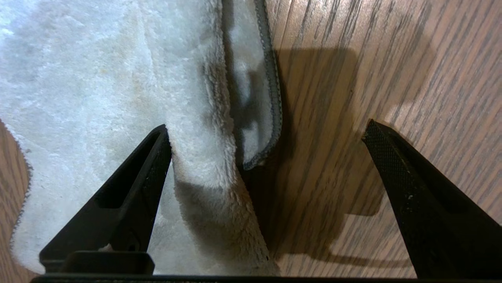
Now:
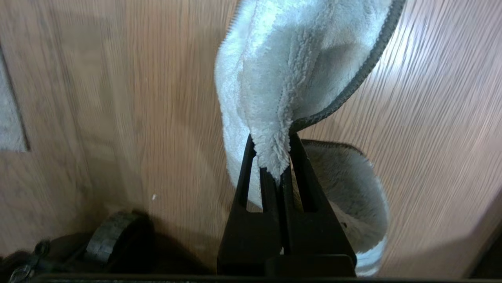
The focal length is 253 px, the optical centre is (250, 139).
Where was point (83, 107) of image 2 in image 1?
out of view
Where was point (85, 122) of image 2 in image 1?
out of view
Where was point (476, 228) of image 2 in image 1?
out of view
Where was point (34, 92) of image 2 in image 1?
out of view
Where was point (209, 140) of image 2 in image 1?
out of view
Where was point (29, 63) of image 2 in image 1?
out of view
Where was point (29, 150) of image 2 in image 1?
out of view
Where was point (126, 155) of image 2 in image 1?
out of view
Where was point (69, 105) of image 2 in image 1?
out of view
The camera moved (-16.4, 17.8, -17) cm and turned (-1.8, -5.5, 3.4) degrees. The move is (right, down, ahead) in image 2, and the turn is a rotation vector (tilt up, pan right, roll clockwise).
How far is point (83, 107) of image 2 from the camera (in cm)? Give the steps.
In image 1: out of view, so can't triangulate
Depth: about 48.5 cm
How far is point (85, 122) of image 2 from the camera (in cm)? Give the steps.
In image 1: out of view, so can't triangulate
Depth: about 49.8 cm
